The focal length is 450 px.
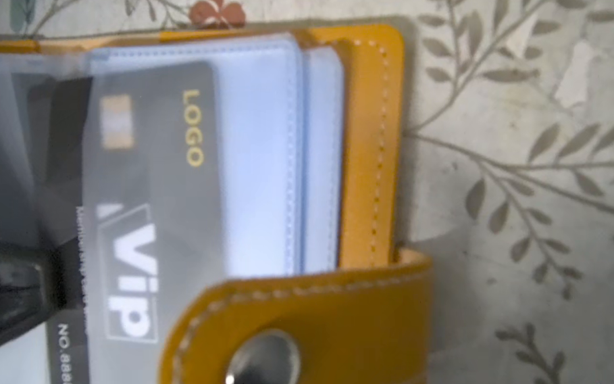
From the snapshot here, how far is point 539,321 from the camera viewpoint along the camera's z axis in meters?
0.08

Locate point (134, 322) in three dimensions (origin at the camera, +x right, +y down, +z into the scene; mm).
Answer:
(-39, 28, 109)

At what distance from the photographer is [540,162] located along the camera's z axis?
7.8cm

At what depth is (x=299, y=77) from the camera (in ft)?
0.30

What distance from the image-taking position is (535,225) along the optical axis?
0.08 metres

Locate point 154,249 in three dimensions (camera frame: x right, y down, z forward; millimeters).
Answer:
(-33, 12, 106)

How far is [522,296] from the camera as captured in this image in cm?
8.0

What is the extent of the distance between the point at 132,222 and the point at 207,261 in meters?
0.02

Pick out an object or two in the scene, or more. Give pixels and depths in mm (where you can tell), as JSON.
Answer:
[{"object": "black card", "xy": [160, 200], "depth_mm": 105}, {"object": "strap", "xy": [293, 355]}, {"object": "card holder", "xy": [367, 144], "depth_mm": 89}]

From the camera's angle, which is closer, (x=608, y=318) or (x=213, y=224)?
(x=608, y=318)

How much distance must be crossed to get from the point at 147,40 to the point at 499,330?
0.325 ft

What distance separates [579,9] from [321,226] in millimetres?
59

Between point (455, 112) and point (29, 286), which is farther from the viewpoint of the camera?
point (29, 286)

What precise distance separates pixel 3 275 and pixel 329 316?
8.7 cm

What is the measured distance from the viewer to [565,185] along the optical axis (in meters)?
0.08

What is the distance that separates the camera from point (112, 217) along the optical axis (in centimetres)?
11.1

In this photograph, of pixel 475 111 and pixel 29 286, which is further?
pixel 29 286

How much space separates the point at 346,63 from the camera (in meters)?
0.09
